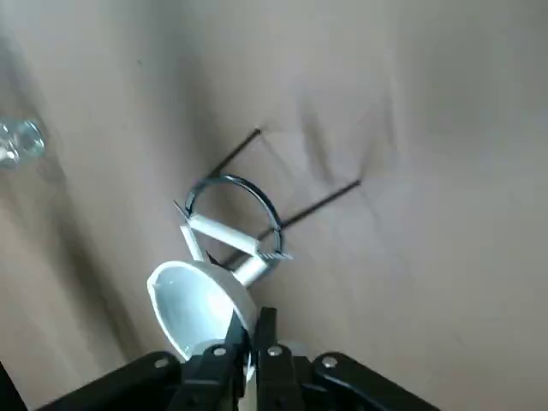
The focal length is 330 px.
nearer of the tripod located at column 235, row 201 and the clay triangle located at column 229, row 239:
clay triangle
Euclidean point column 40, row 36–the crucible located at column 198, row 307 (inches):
17.8
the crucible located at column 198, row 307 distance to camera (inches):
6.8
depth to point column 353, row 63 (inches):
11.0
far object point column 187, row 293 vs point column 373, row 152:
point column 373, row 152
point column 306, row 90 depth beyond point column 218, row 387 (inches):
8.6
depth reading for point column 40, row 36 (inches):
16.6
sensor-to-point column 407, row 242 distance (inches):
12.4
